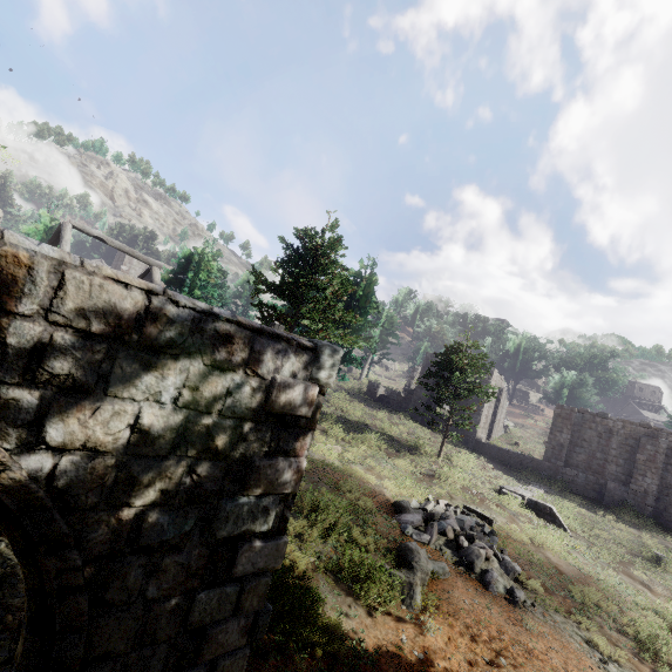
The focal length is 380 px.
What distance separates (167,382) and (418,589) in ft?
26.6

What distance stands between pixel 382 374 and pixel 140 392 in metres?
61.7

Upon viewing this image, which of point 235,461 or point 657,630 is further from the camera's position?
point 657,630

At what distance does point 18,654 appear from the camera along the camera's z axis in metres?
2.65

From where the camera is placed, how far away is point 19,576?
5.77m

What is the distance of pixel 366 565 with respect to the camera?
8.04 meters

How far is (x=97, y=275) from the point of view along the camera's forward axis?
2.57 metres

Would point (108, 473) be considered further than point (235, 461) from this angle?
No

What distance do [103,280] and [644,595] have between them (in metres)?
20.4

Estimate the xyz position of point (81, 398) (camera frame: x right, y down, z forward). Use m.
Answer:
(-1.79, 0.44, 2.58)

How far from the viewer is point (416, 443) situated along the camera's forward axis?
75.9ft

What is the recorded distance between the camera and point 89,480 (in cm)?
268

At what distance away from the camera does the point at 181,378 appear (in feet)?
10.1

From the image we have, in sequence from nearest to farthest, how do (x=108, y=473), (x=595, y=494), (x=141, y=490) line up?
(x=108, y=473), (x=141, y=490), (x=595, y=494)

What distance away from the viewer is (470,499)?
53.9 feet

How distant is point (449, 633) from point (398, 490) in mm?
7117

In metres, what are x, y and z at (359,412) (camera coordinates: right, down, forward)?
(1.77, 5.95, 28.76)

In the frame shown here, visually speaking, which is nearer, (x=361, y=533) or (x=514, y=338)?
(x=361, y=533)

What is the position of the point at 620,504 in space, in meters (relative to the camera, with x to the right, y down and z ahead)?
(18.39, 10.99, 24.32)

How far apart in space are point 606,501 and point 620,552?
28.9 feet

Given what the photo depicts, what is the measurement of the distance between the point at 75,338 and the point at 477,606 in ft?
33.3

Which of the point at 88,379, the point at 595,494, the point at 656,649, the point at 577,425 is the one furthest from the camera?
the point at 577,425

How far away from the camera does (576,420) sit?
27241 millimetres
